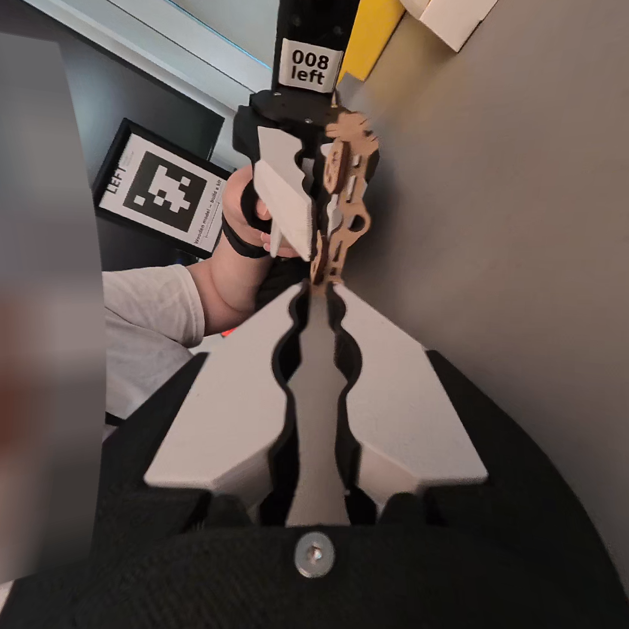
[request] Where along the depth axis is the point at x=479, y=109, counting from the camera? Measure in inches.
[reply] Around 7.1 inches
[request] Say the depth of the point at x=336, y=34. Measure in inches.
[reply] Around 8.3 inches
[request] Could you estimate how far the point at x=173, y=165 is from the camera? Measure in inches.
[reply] Around 34.1 inches
